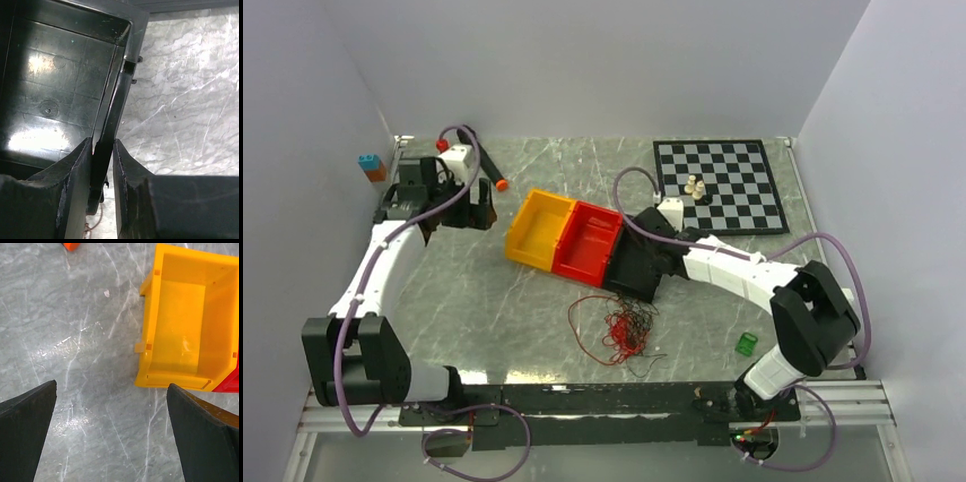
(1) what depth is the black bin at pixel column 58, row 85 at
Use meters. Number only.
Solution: 0.192
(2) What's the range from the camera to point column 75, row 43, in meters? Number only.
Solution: 0.185
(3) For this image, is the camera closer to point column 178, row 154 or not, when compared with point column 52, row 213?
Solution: nope
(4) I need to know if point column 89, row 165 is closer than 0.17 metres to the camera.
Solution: yep
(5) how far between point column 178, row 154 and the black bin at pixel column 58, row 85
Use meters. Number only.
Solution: 0.151
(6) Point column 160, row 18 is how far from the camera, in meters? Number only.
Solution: 0.191
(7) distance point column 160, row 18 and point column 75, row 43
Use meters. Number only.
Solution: 0.086
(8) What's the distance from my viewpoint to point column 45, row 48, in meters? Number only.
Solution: 0.182
